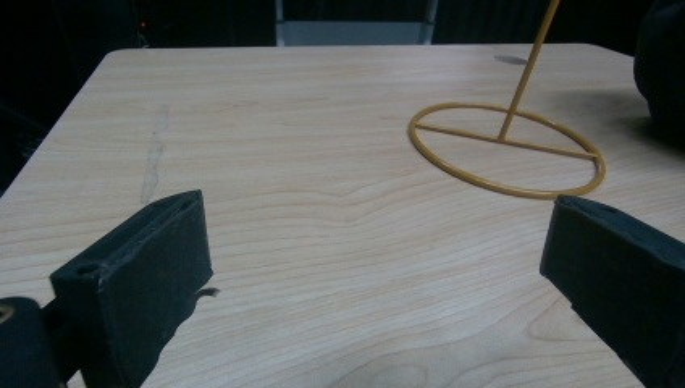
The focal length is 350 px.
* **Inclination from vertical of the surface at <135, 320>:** 6°
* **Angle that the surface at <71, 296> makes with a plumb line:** 20°
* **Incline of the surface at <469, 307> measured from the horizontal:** 0°
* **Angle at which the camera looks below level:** 37°
